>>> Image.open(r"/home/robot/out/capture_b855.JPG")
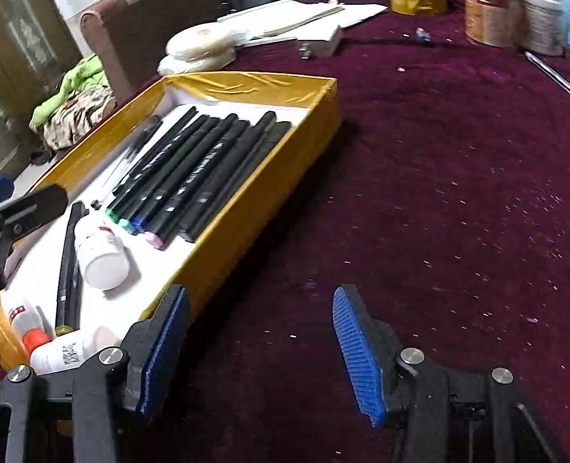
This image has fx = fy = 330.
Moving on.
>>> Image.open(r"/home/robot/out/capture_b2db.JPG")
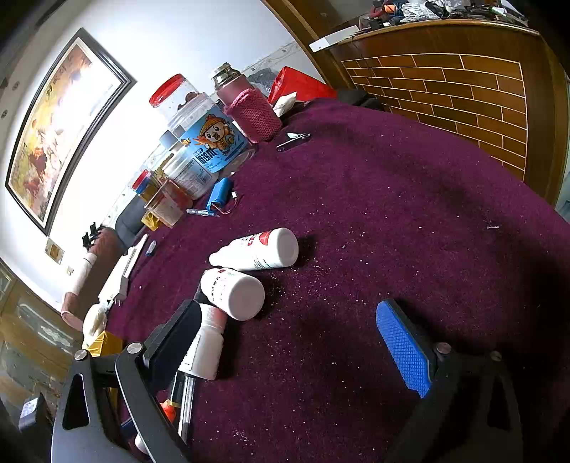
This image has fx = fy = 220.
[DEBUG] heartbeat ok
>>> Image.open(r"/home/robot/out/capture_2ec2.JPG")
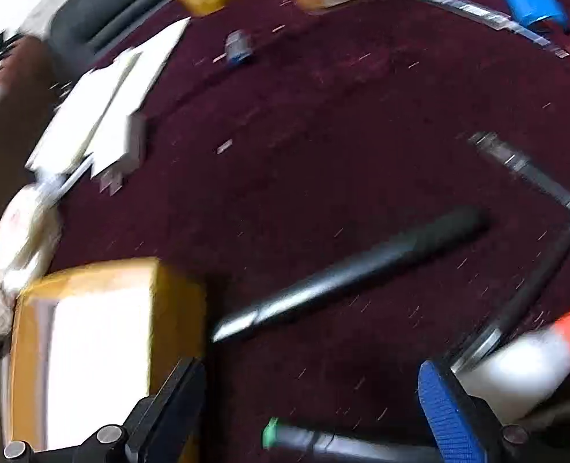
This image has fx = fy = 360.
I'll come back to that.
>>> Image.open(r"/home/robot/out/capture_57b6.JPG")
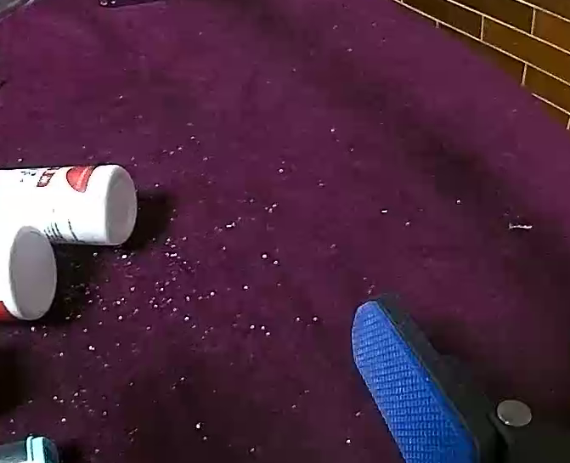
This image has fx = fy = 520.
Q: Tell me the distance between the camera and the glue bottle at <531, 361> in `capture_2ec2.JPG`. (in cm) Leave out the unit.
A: 9.7
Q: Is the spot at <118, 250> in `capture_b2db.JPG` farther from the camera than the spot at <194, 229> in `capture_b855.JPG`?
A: Yes.
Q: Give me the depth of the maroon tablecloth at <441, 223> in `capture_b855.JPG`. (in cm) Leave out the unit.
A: 18.9
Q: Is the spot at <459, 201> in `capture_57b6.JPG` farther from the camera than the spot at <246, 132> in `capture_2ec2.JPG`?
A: No.
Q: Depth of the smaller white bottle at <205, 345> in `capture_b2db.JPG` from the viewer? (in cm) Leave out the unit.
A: 13.6
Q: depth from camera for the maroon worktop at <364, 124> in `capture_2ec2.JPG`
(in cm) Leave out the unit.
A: 19.5
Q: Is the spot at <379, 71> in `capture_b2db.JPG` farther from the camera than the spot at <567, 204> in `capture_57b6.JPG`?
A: Yes.
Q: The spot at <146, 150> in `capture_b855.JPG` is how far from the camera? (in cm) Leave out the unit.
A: 31.2
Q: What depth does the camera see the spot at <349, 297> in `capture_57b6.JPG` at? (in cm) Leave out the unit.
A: 16.9
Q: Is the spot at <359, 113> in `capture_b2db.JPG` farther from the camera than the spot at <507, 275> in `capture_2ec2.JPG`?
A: Yes.
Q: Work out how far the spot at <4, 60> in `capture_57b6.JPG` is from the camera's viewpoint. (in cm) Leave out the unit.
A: 29.8
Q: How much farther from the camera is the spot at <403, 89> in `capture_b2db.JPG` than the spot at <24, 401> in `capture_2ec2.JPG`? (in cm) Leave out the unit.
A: 38.2
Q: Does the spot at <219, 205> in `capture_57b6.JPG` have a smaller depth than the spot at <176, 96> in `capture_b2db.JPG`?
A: Yes.
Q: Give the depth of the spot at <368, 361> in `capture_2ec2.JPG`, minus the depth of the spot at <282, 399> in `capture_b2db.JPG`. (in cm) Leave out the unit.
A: 3.9
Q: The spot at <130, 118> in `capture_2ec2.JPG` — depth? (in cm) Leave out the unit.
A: 29.8
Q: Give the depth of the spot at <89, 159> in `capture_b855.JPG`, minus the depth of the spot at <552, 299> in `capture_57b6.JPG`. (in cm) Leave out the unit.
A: 13.8
